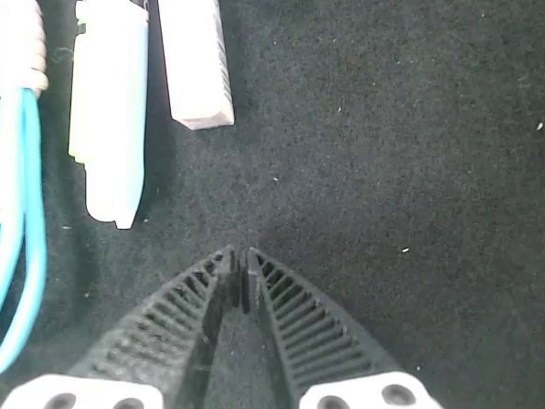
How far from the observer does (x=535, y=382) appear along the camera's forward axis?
5.25 inches

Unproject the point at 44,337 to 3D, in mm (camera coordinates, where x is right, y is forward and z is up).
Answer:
(-79, 145, -46)

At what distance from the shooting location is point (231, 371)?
0.143m

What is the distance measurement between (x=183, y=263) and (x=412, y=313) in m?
0.078

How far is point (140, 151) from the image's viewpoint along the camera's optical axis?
14.2 cm

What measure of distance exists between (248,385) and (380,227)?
2.76 inches

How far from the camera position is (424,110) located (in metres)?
0.139

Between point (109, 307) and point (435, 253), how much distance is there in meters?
0.112

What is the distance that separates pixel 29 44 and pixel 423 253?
0.154m

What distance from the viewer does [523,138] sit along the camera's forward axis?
0.446 ft

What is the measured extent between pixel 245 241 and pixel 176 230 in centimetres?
2.4

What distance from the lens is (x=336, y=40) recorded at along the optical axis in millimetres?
142

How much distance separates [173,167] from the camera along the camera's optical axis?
0.144 metres

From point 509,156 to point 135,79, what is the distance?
127 millimetres

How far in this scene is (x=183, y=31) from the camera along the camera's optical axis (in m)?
0.135

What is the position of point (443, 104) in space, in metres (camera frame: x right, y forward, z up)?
(0.056, 0.138, 0.033)

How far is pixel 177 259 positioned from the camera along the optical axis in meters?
0.144

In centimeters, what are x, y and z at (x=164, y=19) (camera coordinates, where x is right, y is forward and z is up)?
(-3.6, 13.6, 6.1)
